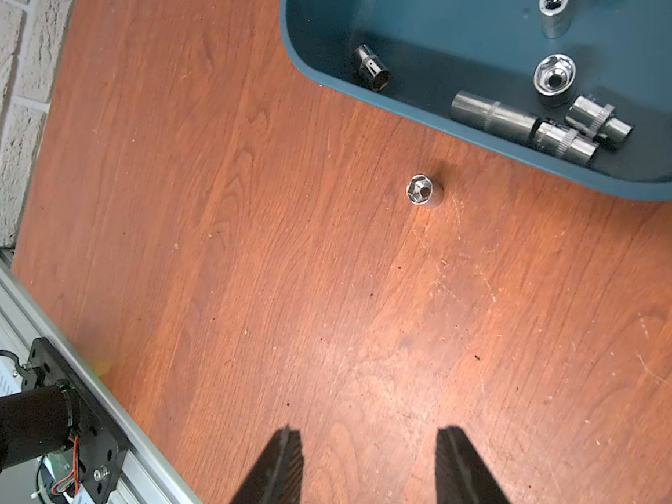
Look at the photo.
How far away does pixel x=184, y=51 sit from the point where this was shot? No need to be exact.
Approx. 38 centimeters

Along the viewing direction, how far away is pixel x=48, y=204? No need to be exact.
Approx. 53 centimeters

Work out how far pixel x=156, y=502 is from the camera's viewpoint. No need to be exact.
Approx. 38 centimeters

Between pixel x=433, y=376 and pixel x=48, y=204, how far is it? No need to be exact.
Approx. 53 centimeters

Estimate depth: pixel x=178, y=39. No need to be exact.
Approx. 39 centimeters

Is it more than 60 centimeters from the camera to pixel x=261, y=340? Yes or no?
No

